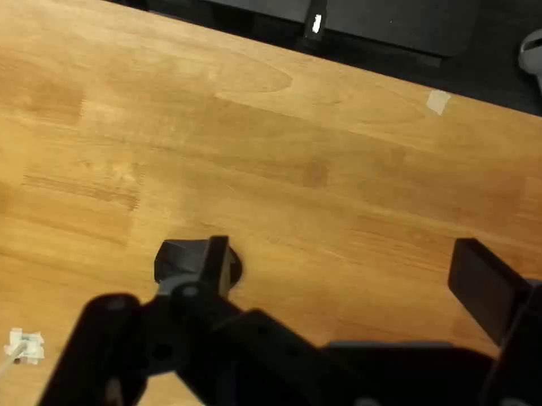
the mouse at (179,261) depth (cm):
47.2
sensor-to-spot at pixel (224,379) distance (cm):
9.7
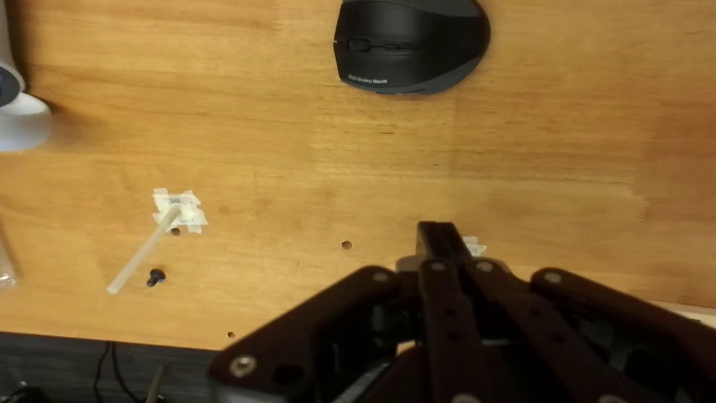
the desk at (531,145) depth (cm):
31.5
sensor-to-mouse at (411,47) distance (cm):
25.6
